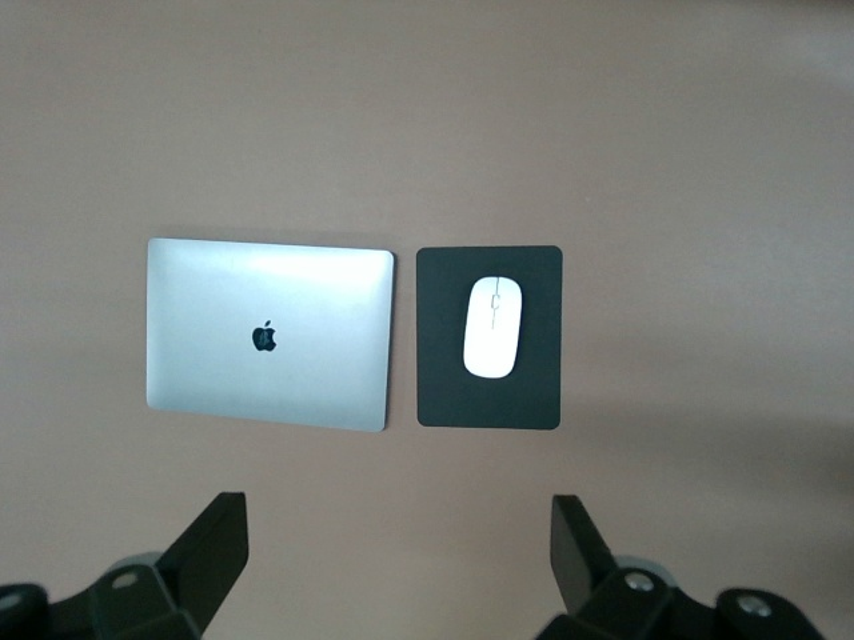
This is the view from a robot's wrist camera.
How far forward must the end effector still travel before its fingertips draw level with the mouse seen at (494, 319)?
413 millimeters

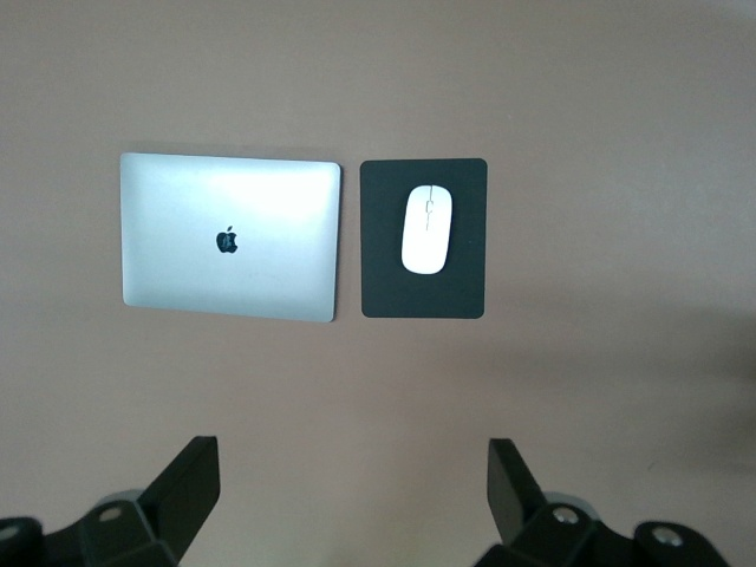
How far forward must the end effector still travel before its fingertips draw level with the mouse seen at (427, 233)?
434 millimeters

